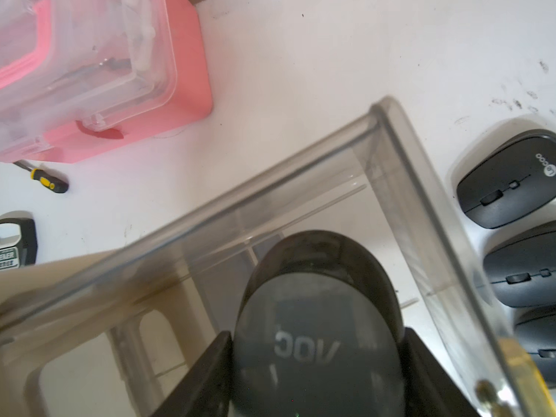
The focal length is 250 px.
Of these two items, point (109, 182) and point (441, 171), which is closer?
point (441, 171)

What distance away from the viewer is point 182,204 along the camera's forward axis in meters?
0.334

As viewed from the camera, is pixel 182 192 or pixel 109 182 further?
pixel 109 182

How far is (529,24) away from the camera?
205 millimetres

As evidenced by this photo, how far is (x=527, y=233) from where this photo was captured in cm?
19.6

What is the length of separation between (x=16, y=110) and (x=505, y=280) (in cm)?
46.9

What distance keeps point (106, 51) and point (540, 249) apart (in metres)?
0.395

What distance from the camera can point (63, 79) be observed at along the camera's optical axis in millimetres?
233

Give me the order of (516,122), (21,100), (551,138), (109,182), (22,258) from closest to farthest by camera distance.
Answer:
(551,138), (516,122), (21,100), (109,182), (22,258)

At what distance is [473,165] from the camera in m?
0.221

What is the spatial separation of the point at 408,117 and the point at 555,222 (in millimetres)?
155

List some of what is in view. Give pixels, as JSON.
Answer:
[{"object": "drawer", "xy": [408, 172]}]

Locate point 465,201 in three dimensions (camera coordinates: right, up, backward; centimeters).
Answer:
(17.5, 0.6, -21.2)

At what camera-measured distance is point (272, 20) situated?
0.967 feet

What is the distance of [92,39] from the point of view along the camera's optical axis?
0.223 meters

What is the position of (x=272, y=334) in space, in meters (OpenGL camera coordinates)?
(-0.001, -0.036, -0.077)

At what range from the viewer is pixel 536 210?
0.201 meters

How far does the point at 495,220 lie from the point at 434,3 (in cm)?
21.2
